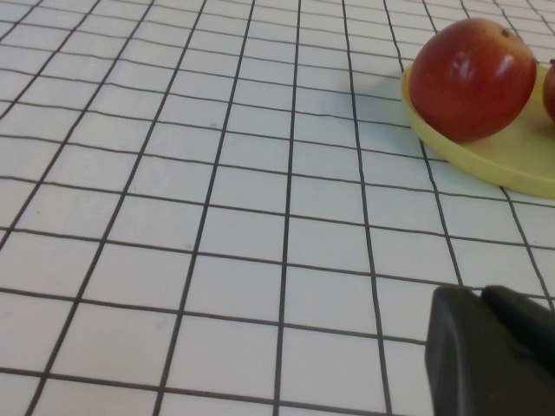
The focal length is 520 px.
Operator: Which one is closer up, the point at (244, 194) or the point at (307, 30)?
Robot: The point at (244, 194)
Operator: Which one is closer up, the point at (226, 111) or the point at (298, 54)?
Robot: The point at (226, 111)
Operator: Which one is closer up, the point at (131, 178) or the point at (75, 245)?
Robot: The point at (75, 245)
Operator: What distance separates the point at (66, 213) from the camera? In inches, please.
Robot: 11.5 inches
Operator: For the log: distance between the point at (75, 245) and the point at (298, 54)? In inches, please.
Robot: 11.4 inches
